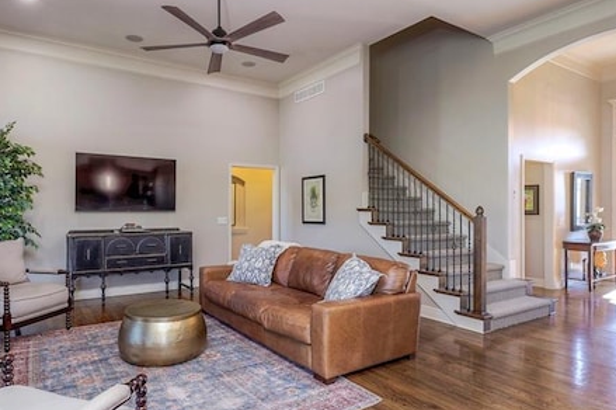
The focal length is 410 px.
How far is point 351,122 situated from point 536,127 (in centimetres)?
303

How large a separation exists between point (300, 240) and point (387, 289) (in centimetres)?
372

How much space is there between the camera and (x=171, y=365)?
128 inches

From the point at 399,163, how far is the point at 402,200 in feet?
3.21

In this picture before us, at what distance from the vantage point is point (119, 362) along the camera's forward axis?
10.7 ft

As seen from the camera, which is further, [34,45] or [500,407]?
[34,45]

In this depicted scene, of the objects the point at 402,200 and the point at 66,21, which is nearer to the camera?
the point at 66,21

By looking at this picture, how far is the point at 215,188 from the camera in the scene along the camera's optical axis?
6.82 meters

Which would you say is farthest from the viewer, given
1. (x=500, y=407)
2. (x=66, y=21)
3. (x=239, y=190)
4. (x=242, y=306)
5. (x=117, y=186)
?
(x=239, y=190)

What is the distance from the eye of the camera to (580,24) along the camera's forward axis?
5.01 meters

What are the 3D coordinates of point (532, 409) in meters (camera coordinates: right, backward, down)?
(1.45, -2.85, 1.34)

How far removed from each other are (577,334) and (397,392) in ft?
8.60

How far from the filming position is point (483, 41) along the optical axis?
19.9 ft

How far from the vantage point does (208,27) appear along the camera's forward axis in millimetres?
5125

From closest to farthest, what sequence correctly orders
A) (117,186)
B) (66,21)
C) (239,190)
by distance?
(66,21) < (117,186) < (239,190)

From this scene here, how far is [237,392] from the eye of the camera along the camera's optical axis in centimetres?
287

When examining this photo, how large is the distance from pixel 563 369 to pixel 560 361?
0.22 m

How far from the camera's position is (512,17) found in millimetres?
5273

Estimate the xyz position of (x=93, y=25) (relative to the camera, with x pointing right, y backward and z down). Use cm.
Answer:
(-270, -492, -224)

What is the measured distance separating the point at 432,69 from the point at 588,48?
2.61 m

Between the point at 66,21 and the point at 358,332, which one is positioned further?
the point at 66,21

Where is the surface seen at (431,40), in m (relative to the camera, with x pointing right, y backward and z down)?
(1.88, -6.67, -2.57)

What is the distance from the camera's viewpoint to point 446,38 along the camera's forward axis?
649 cm
